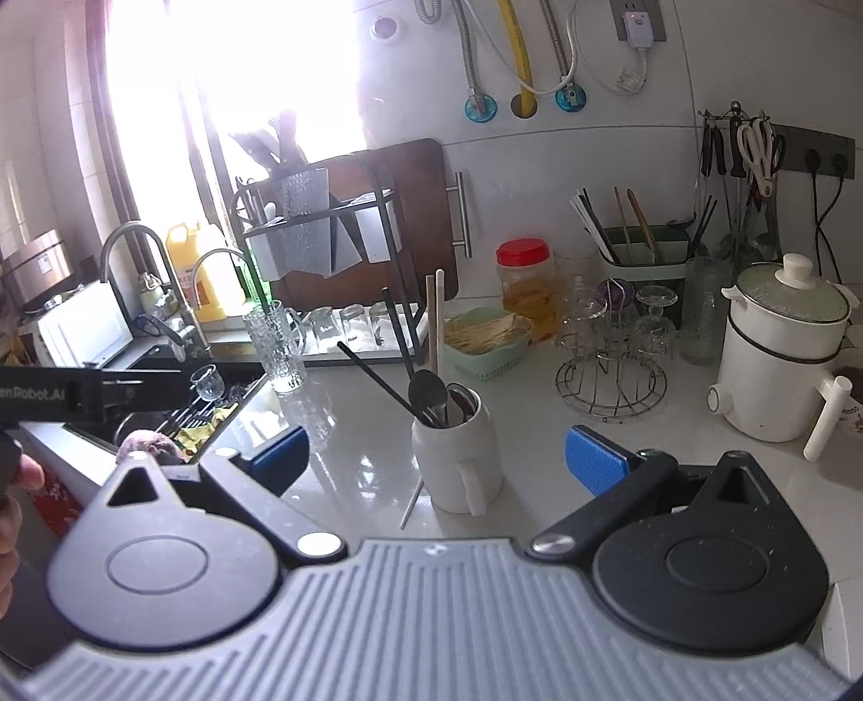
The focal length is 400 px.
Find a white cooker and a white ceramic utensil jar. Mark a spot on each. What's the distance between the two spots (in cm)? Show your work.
White cooker: pixel (774, 334), depth ≈ 30.7 cm
White ceramic utensil jar: pixel (459, 458), depth ≈ 36.0 cm
Difference in the image plane ≈ 35.4 cm
Depth difference = 36.0 − 30.7 = 5.3 cm
Distance = √(difference in the image plane² + depth difference²) = √(35.4² + 5.3²) = 35.8 cm
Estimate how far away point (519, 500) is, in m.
0.401
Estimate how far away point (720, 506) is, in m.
0.054
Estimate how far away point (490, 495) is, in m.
0.395
